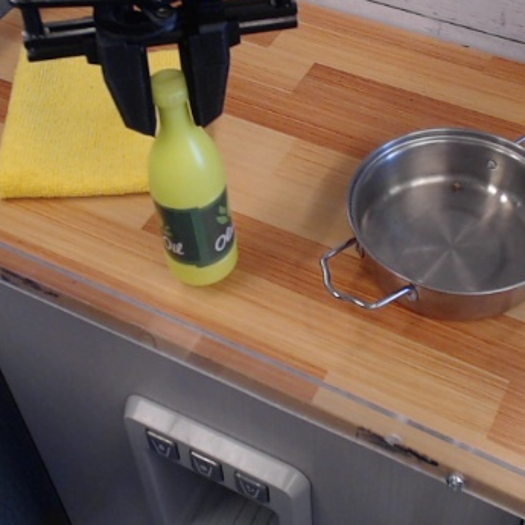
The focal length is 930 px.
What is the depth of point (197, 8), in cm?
34.3
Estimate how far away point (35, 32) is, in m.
0.330
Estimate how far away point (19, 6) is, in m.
0.318
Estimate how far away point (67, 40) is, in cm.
33.3
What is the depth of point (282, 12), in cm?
34.5
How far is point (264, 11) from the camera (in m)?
0.342
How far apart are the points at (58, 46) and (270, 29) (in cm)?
7.8
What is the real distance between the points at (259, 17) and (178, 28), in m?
0.030
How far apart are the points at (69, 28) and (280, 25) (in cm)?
7.8
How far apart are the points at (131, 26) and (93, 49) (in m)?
0.017
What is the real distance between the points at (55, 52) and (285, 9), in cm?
8.5
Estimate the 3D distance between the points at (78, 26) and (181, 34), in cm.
3.7
